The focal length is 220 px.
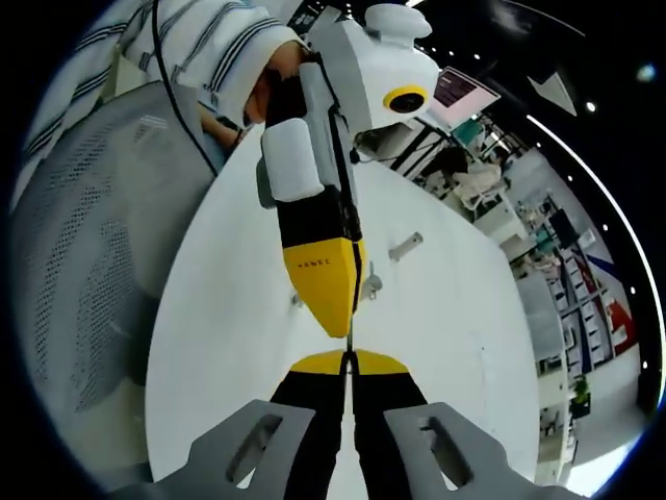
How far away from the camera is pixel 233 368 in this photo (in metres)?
0.172

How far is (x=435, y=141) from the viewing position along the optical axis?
1680mm

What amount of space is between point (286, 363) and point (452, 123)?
0.758 m

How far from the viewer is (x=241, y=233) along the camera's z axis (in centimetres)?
25.2

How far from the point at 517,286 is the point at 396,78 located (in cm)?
118.3

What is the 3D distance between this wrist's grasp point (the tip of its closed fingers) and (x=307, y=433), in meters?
0.082

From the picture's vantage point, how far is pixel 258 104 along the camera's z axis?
0.119 m

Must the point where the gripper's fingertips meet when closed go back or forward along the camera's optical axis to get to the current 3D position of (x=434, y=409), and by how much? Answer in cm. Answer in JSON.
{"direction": "back", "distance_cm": 7.4}

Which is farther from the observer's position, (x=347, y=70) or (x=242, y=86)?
(x=242, y=86)

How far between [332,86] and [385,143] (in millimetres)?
2355

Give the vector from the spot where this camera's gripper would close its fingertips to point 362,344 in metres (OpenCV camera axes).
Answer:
(0.019, 0.053, 0.137)

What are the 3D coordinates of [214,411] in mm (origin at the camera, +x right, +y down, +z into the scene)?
(-120, 146, 137)

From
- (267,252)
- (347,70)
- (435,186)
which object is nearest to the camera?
(347,70)

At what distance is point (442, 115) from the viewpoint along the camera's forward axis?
23.09 inches

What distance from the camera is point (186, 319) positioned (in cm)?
16.9

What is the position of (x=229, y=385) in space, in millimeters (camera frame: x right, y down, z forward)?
(-109, 125, 160)

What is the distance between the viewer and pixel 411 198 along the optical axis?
1.831ft

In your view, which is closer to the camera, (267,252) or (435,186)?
(267,252)

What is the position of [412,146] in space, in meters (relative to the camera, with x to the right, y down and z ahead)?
(0.290, -0.457, 0.825)

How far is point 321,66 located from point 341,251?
9.1 centimetres

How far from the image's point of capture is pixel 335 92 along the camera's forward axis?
0.094 meters

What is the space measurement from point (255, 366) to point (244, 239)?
0.149m

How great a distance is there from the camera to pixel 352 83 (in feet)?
0.287

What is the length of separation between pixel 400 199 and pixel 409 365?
0.380m

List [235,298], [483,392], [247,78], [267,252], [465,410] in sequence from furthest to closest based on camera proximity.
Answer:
[483,392], [465,410], [267,252], [235,298], [247,78]

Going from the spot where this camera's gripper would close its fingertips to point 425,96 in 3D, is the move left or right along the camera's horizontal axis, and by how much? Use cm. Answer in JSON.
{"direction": "right", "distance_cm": 4.4}
